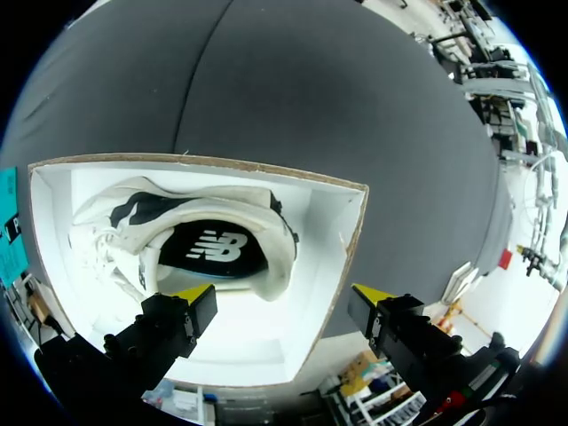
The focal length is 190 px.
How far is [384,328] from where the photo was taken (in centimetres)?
6.1

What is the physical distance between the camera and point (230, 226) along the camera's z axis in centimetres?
17.6

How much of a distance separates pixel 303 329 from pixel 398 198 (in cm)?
25.0

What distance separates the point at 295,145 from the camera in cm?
21.0

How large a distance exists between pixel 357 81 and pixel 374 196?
17.5 cm

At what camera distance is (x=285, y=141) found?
20.6 centimetres

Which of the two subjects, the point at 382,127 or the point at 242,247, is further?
the point at 382,127

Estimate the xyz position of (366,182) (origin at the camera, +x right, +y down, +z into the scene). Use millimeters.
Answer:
(118, -51, 247)

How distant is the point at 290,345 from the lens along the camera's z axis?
234mm

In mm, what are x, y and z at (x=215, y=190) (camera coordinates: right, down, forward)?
(-77, -30, 196)

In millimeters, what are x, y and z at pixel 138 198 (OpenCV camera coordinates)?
(-140, -18, 138)

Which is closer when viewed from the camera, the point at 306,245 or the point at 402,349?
the point at 402,349

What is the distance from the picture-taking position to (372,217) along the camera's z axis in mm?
267

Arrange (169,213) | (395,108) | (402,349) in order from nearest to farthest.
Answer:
(402,349) < (169,213) < (395,108)

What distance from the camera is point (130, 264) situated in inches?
3.99

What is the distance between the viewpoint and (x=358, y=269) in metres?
0.292

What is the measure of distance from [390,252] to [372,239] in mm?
62

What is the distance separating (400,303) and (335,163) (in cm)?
19.4

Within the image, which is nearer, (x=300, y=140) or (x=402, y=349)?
(x=402, y=349)

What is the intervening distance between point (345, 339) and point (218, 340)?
1.946 m

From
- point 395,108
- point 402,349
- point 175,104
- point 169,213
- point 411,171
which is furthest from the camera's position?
point 411,171

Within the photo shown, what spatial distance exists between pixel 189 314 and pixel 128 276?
3.60 inches

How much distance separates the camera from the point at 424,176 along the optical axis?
276mm
